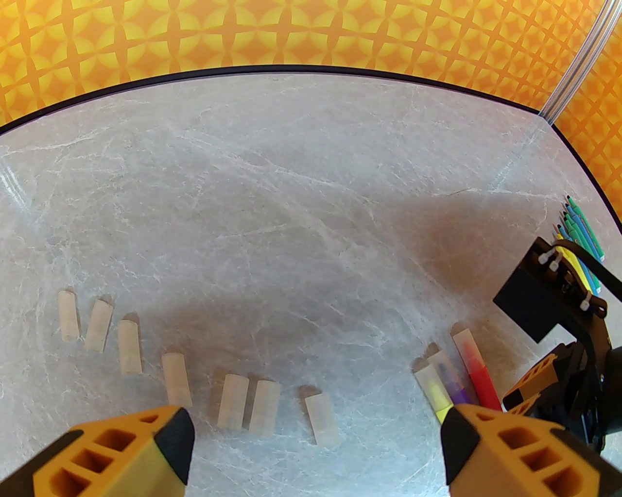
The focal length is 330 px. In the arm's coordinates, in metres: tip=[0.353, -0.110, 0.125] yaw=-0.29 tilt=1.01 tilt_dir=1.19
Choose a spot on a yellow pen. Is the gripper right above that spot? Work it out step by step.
Yellow pen: at (428, 378)
Where the gripper would land: (267, 422)
Offset right in the picture: about 0.113 m
Offset up in the picture: about 0.026 m
Picture right, in the arm's axes = (cos(yaw), sin(yaw)) = (cos(-0.29), sin(-0.29)) = (0.958, -0.286)
Picture up, in the arm's axes = (-sin(yaw), cos(yaw)) = (0.286, 0.958)
Move = offset right * picture right + offset up * picture up = 0.113 * (0.958, -0.286) + 0.026 * (0.286, 0.958) = (0.116, -0.007) m
Goal = tip + move = (0.353, -0.110) + (0.116, -0.007) = (0.469, -0.117) m
Distance to move = sqrt(0.116^2 + (-0.007)^2) = 0.116 m
Lined up (within 0.02 m)? 0.116 >= 0.02, so no
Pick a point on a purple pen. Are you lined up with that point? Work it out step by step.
Purple pen: at (441, 363)
Where the gripper would land: (267, 422)
Offset right in the picture: about 0.126 m
Offset up in the picture: about 0.037 m
Picture right, in the arm's axes = (cos(yaw), sin(yaw)) = (cos(-0.29), sin(-0.29)) = (0.958, -0.286)
Picture up, in the arm's axes = (-sin(yaw), cos(yaw)) = (0.286, 0.958)
Move = offset right * picture right + offset up * picture up = 0.126 * (0.958, -0.286) + 0.037 * (0.286, 0.958) = (0.131, -0.001) m
Goal = tip + move = (0.353, -0.110) + (0.131, -0.001) = (0.484, -0.111) m
Distance to move = sqrt(0.131^2 + (-0.001)^2) = 0.131 m
Lined up (within 0.02 m)? 0.131 >= 0.02, so no
